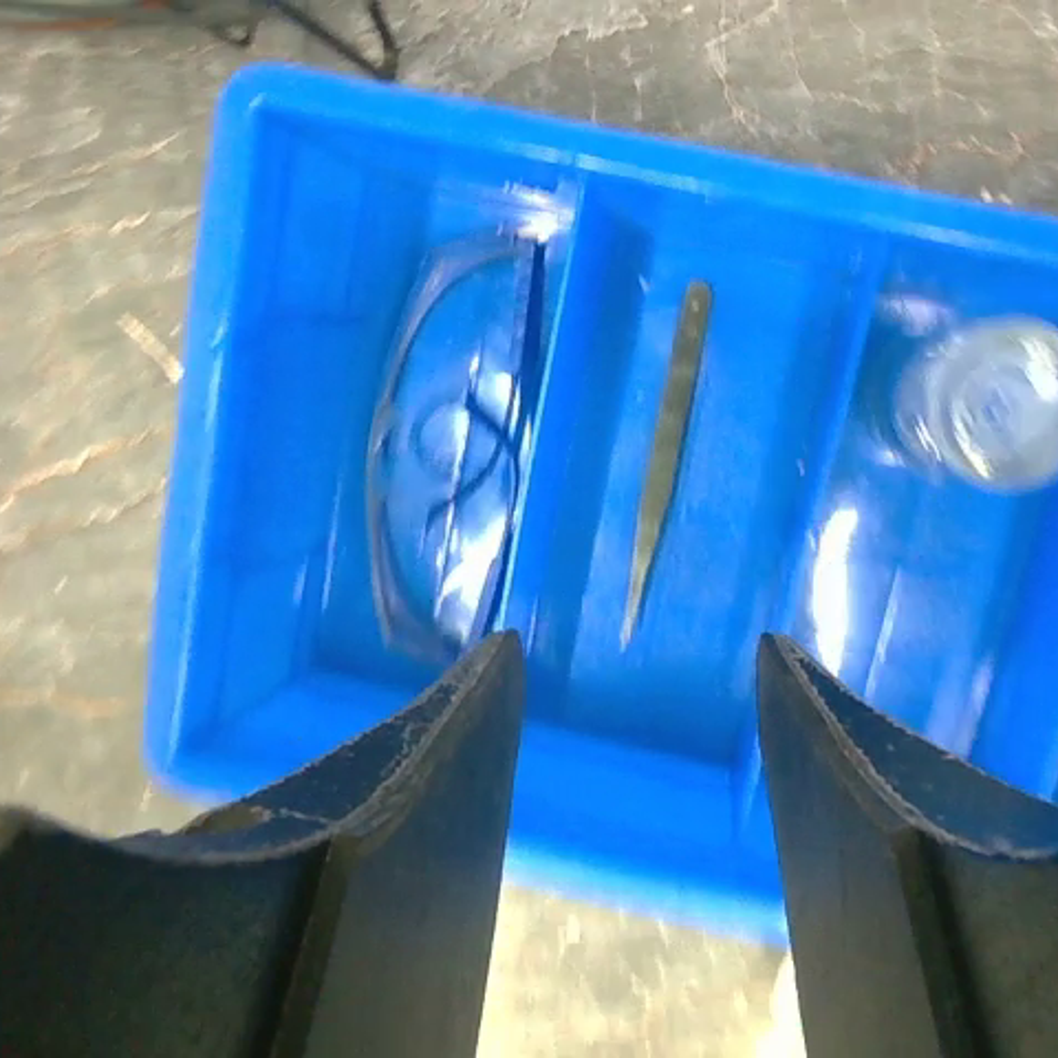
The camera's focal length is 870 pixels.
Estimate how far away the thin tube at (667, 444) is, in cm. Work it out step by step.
Physical span ≈ 12.6 cm
Edges: (627, 638), (702, 282)
Span in pixels = sqrt((702 - 627)^2 + (638 - 282)^2) = 364 px
Distance = focal length * physical span / span in pixels = 870 * 12.6 / 364 = 30.1 cm
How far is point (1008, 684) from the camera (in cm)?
29.1
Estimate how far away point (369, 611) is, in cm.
31.6
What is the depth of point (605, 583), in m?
0.307
